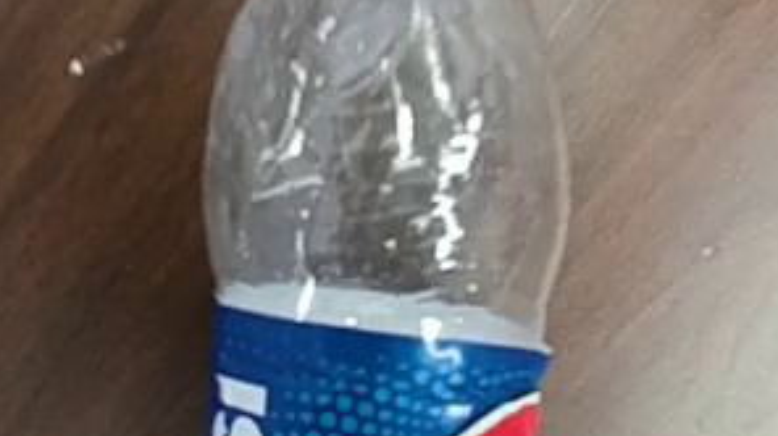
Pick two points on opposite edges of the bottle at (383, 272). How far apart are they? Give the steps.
Physical size ≈ 5.6 cm
Opposite edges: (214, 264), (550, 281)
Size in pixels = √((550 - 214)² + (281 - 264)²) = 336 px
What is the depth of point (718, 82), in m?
0.170
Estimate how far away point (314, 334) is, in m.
0.126
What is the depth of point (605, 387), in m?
0.173
